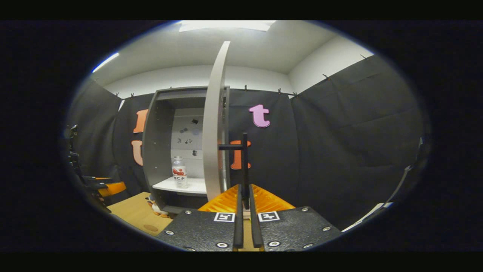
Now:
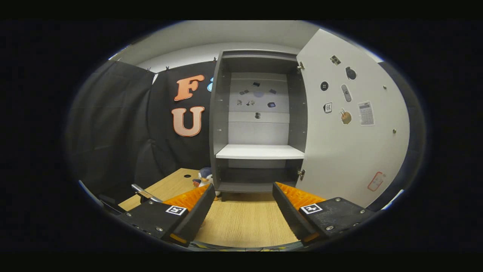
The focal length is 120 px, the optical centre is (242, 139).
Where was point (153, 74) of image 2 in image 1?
[120, 100]
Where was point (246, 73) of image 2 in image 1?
[188, 111]
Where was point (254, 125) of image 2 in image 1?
[192, 162]
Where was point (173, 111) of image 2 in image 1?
[132, 142]
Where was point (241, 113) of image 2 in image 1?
[180, 151]
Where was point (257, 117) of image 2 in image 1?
[194, 154]
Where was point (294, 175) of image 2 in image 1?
hidden
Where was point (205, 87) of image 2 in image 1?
hidden
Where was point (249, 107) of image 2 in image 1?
[188, 145]
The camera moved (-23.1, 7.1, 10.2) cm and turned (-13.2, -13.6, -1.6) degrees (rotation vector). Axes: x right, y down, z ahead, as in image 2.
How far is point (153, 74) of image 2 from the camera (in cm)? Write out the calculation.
In image 1: (120, 100)
Lens distortion: too large to triangulate
Depth ≈ 80.0 cm
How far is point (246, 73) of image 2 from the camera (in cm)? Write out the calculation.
In image 1: (188, 111)
Lens distortion: too large to triangulate
Depth ≈ 69.8 cm
